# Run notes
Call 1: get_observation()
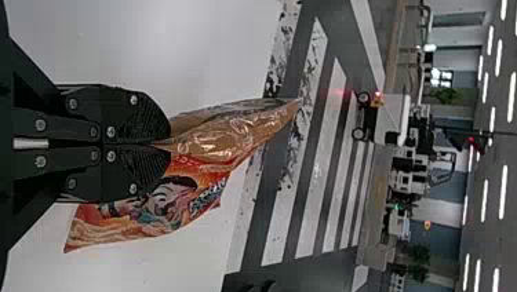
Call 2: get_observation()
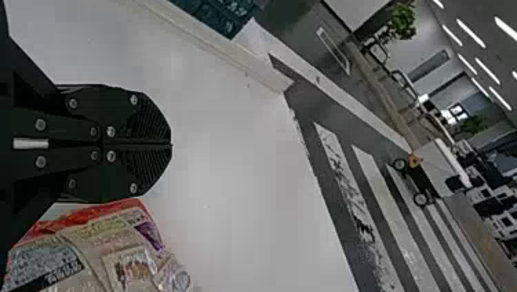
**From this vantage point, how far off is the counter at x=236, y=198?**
Roughly 0.43 metres.

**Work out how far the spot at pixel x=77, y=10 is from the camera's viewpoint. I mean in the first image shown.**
Around 0.31 metres.

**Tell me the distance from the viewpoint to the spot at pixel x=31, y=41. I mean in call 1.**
Roughly 0.28 metres from the viewpoint.

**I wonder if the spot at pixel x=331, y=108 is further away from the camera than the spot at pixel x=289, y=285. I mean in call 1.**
yep

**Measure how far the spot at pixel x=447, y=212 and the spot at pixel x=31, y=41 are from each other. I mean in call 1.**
~15.76 metres

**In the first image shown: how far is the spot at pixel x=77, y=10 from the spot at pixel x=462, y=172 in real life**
That's roughly 15.94 metres.

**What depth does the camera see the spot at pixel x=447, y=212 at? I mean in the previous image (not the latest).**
13.12 metres, roughly.

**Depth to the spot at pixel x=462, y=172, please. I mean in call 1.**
Somewhere near 13.16 metres.

